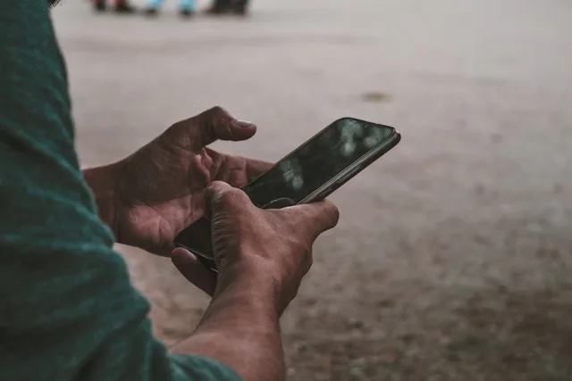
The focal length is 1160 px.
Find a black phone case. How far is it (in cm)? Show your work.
Pixel: (205, 227)
Opposite edges: (185, 248), (399, 137)
Apparent span = sqrt((399 - 185)**2 + (248 - 137)**2) = 241 px
Actual span ~ 14.2 cm
Distance = focal length * actual span / apparent span = 1160 * 14.2 / 241 = 68.3 cm
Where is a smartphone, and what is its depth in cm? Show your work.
Pixel: (305, 173)
Opposite edges: (181, 246), (391, 127)
Apparent span = sqrt((391 - 181)**2 + (246 - 127)**2) = 241 px
Actual span ~ 14.8 cm
Distance = focal length * actual span / apparent span = 1160 * 14.8 / 241 = 71.2 cm
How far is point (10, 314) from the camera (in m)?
0.490
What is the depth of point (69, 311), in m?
0.493
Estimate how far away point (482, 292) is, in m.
0.933
